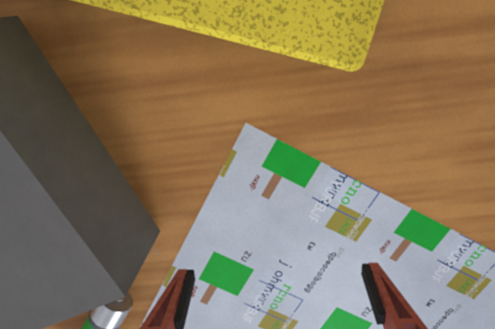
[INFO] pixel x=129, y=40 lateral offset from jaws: 4.9 cm left
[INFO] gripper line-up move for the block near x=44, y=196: 6.8 cm left and 2.9 cm up
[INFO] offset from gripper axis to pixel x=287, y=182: 0.4 cm right and 1.5 cm up
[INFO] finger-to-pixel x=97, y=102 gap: 8.8 cm
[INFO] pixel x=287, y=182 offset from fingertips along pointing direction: 3.5 cm
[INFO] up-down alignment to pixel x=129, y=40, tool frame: 6.7 cm up
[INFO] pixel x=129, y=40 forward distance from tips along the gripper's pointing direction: 3.9 cm
